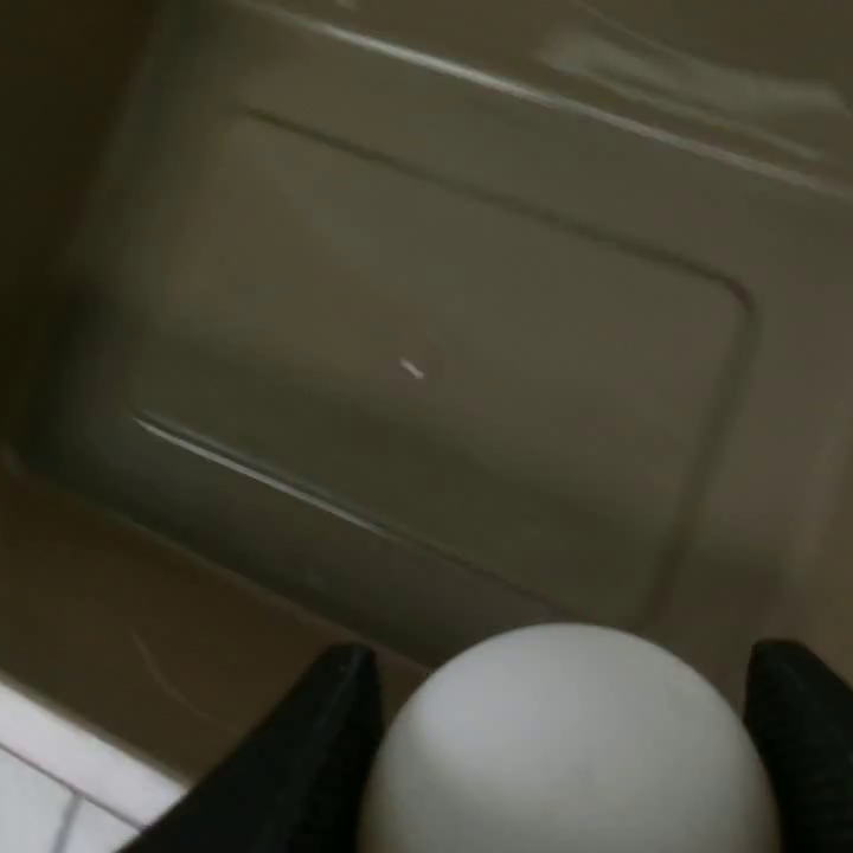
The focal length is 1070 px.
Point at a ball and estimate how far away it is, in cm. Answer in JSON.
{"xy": [568, 748], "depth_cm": 9.6}
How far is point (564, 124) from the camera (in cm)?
31.6
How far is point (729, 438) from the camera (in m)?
0.290
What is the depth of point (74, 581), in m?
0.283
